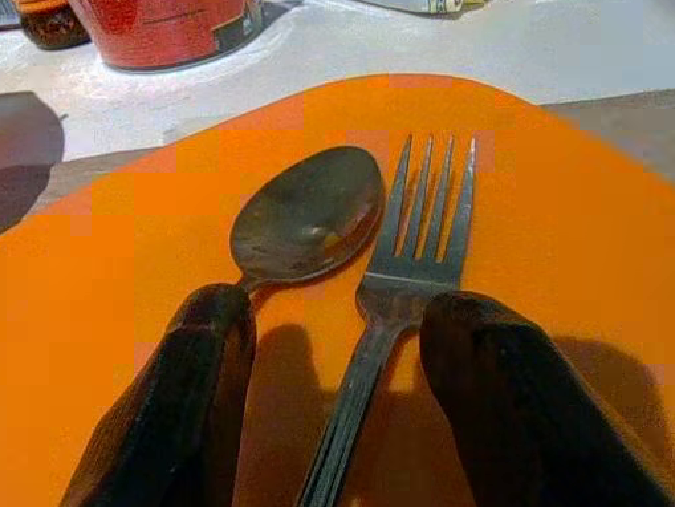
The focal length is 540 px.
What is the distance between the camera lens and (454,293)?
104 millimetres

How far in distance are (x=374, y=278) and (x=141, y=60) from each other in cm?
22.3

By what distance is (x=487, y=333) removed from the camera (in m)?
0.080

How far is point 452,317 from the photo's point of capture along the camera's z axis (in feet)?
0.304

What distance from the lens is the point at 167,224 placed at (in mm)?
157

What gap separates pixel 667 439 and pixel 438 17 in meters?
0.251

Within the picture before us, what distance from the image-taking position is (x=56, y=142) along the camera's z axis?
247mm

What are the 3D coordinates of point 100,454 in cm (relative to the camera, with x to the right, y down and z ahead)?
(-2.8, 2.3, 6.0)

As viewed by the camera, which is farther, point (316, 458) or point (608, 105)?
point (608, 105)

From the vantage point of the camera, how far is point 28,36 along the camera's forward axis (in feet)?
1.130

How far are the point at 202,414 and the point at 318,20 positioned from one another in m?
0.297

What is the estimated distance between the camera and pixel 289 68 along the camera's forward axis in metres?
0.277

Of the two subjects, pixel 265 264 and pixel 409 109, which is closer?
pixel 265 264

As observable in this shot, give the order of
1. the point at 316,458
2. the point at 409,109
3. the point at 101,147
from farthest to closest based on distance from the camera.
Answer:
the point at 101,147 > the point at 409,109 > the point at 316,458

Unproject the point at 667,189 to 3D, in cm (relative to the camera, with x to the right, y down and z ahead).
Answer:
(8.7, -1.7, 14.9)

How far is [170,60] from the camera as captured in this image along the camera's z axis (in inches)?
11.32

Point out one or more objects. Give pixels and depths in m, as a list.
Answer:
- spoon (306, 215): 0.141 m
- fork (411, 252): 0.137 m

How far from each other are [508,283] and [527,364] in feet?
0.192
